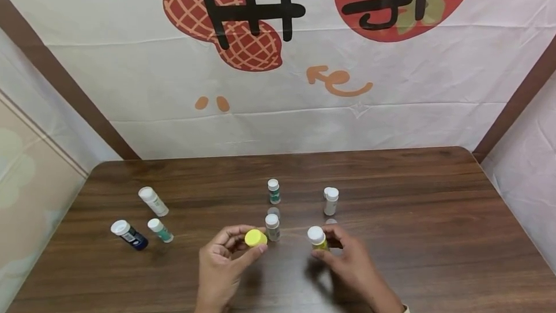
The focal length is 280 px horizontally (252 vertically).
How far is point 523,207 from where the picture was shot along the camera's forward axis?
60.8 cm

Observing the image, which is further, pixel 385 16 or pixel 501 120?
pixel 501 120

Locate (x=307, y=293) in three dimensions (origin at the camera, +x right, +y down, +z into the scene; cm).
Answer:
(5.5, 28.0, 53.5)

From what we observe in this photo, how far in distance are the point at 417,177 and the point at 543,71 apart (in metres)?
0.36

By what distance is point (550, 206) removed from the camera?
0.54 meters

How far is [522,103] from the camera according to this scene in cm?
58.7

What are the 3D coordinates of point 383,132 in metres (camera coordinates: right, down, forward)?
(0.272, -0.068, 0.691)

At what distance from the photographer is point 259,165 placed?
740 millimetres

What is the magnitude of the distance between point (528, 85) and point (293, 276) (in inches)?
26.54

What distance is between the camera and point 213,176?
719 mm

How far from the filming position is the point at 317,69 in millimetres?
542

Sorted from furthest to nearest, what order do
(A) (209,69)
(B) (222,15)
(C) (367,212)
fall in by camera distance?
(C) (367,212) > (A) (209,69) > (B) (222,15)

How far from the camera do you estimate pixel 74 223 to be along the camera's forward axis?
677mm

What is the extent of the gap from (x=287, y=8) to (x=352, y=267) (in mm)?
460

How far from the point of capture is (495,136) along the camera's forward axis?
26.93 inches

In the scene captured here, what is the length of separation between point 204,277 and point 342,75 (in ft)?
1.49

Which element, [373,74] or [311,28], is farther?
[373,74]

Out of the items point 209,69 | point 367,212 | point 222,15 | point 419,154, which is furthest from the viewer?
point 419,154

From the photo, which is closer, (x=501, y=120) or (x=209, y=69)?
(x=209, y=69)

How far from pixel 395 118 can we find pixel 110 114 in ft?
2.09

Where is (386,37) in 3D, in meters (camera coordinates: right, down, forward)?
(0.202, -0.246, 0.481)

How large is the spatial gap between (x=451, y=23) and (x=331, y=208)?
0.47 metres

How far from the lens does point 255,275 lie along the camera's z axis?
22.15 inches
